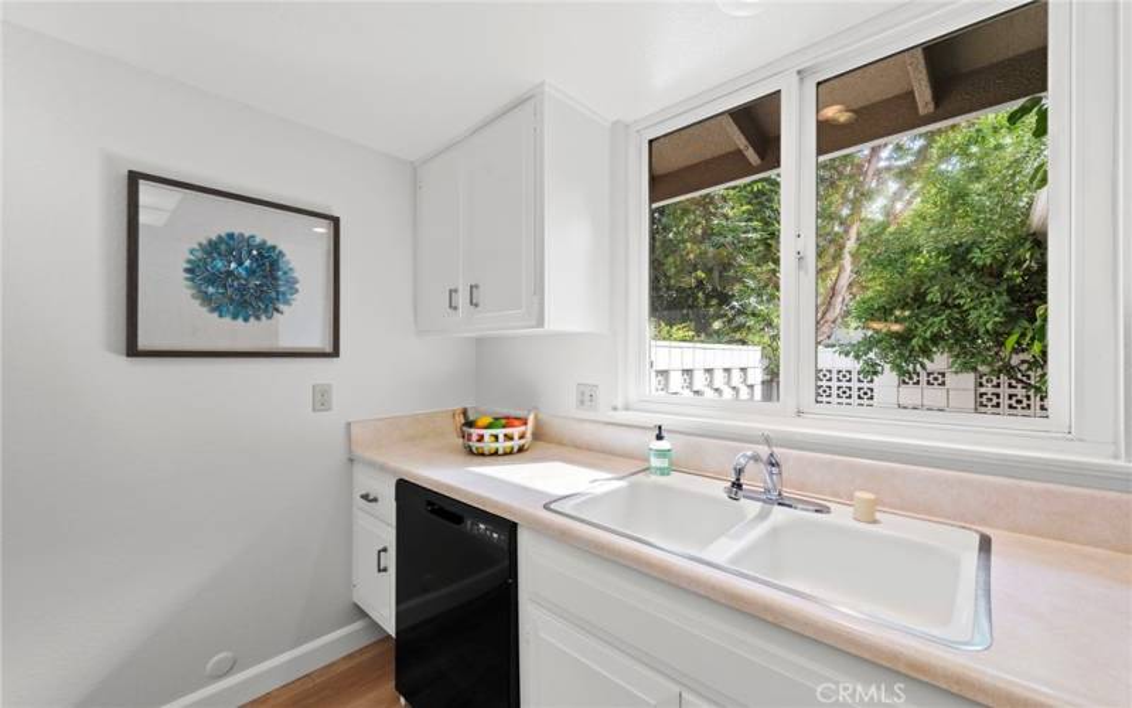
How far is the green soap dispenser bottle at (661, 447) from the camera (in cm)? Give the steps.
Edges: (660, 424), (660, 475)
Actual size ~ 17.1 cm
Apparent size = 475 - 424 = 51 px
Focal length ~ 450 px
Depth = focal length * actual size / apparent size = 450 * 17.1 / 51 = 150.9 cm
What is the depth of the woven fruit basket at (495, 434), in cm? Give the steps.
Edges: (456, 428), (534, 434)
Actual size ~ 32.2 cm
Apparent size = sqrt((534 - 456)**2 + (434 - 428)**2) = 78 px
Depth = focal length * actual size / apparent size = 450 * 32.2 / 78 = 185.8 cm
